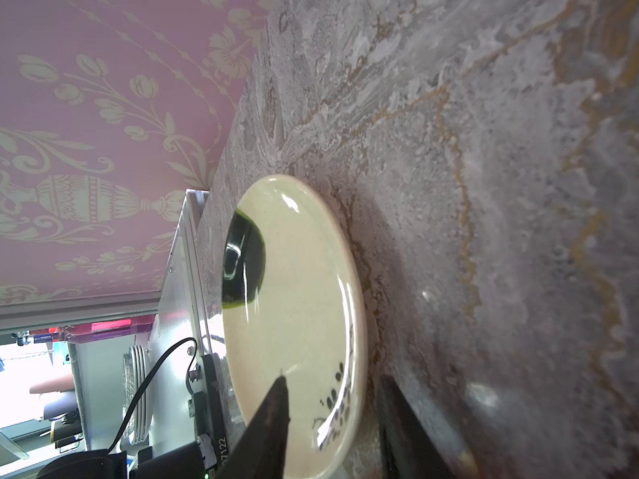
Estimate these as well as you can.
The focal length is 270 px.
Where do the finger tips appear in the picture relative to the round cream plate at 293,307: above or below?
Below
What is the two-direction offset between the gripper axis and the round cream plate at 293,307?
2.1 cm left, 2.0 cm down
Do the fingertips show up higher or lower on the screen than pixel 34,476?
Higher
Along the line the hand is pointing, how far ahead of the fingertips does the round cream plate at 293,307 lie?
About 6.5 cm
